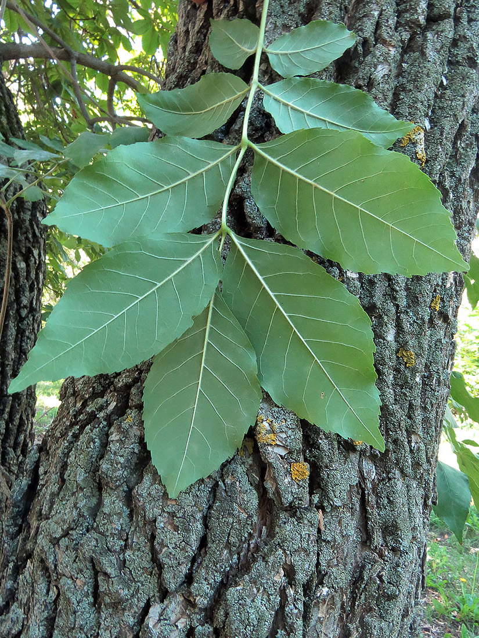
The green leaflet @ (353, 203) is approximately 2.0 in in width.
The width across the yellow lichen patch @ (417, 141) works out to 0.5 in.
The estimated length of the green leaflet @ (353, 203) is 4.1 in.
The distance from the camera to the yellow lichen patch @ (417, 141) is 11.8 in.
At its longest, the yellow lichen patch @ (417, 141) measures roughly 0.9 in.
